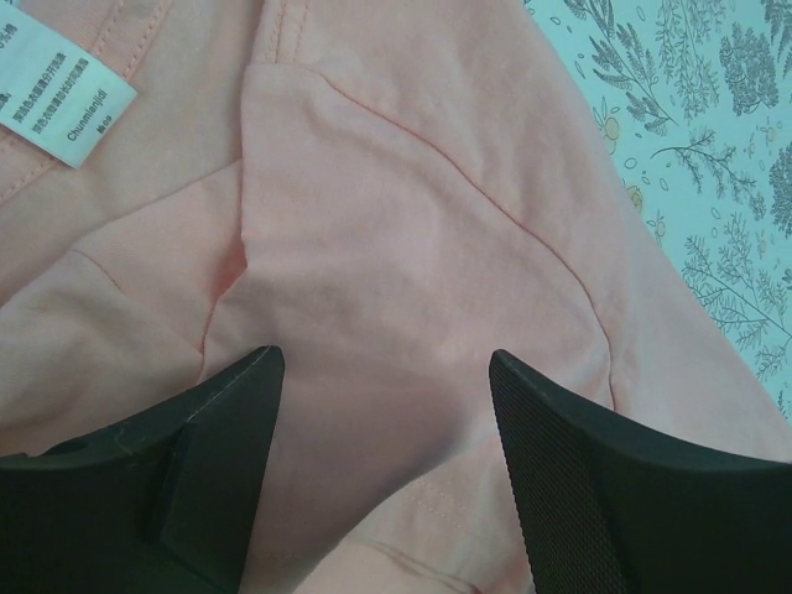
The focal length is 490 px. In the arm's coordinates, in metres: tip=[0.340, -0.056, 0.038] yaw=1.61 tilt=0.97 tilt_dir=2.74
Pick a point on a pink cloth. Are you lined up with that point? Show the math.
Pink cloth: pixel (373, 188)
Spot straight below the gripper: (370, 357)
Offset right in the image ≈ 0.003 m
Offset up in the image ≈ 0.054 m
Image right, in the arm's axes = (cos(yaw), sin(yaw)) = (cos(1.61), sin(1.61)) = (-0.039, 0.999)
Image up, in the arm's axes = (-sin(yaw), cos(yaw)) = (-0.999, -0.039)
Move = offset right × image right + offset up × image up = 0.003 × (-0.039, 0.999) + 0.054 × (-0.999, -0.039) = (-0.054, 0.001) m
Goal = tip + move = (0.340, -0.056) + (-0.054, 0.001) = (0.286, -0.055) m
Length of the move = √((-0.054)² + 0.001²) = 0.054 m
Lined up (within 0.02 m)? 0.054 ≥ 0.02, so no
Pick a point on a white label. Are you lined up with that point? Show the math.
White label: pixel (62, 99)
Spot straight below the gripper: (370, 357)
Offset right in the image ≈ -0.081 m
Offset up in the image ≈ 0.067 m
Image right, in the arm's axes = (cos(yaw), sin(yaw)) = (cos(1.61), sin(1.61)) = (-0.039, 0.999)
Image up, in the arm's axes = (-sin(yaw), cos(yaw)) = (-0.999, -0.039)
Move = offset right × image right + offset up × image up = -0.081 × (-0.039, 0.999) + 0.067 × (-0.999, -0.039) = (-0.064, -0.084) m
Goal = tip + move = (0.340, -0.056) + (-0.064, -0.084) = (0.276, -0.140) m
Length of the move = √((-0.064)² + (-0.084)²) = 0.106 m
Lined up (within 0.02 m)? 0.106 ≥ 0.02, so no
